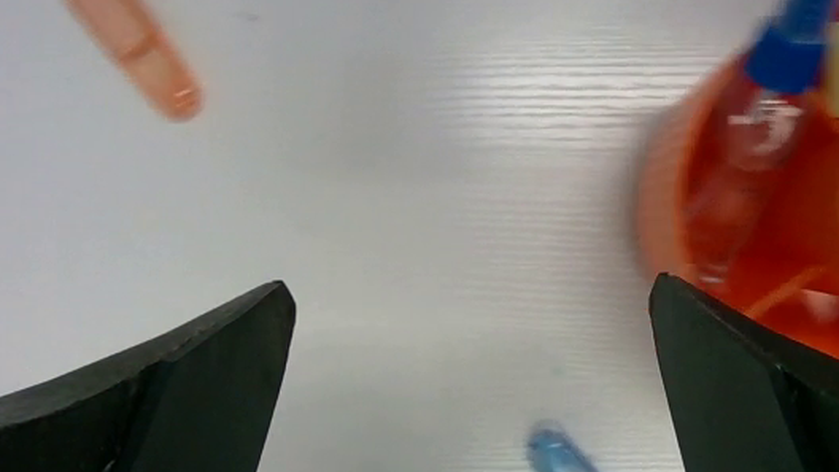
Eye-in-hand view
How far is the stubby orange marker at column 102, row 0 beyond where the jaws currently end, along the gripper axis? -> 19.0 cm
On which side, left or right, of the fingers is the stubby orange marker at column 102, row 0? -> left
